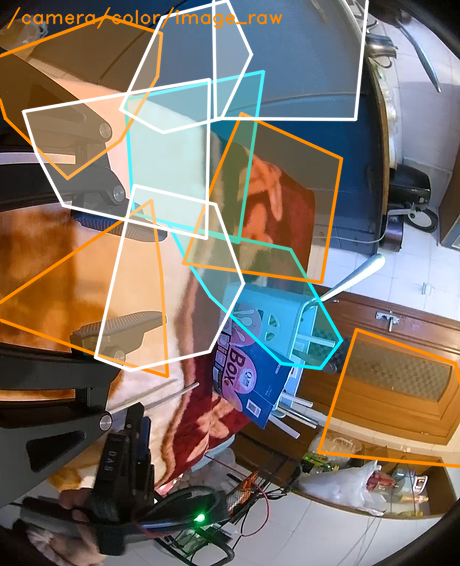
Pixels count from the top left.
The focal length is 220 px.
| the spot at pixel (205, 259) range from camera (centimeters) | 24.1 |
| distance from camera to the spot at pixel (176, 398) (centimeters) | 25.1 |
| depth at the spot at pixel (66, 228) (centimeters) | 12.7 |
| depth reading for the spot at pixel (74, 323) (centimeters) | 14.4 |
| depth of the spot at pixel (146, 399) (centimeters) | 21.3 |
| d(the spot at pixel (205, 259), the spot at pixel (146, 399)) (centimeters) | 17.6 |
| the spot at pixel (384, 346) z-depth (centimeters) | 106.3 |
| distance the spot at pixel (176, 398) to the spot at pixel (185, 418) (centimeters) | 6.0 |
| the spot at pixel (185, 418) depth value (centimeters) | 27.6 |
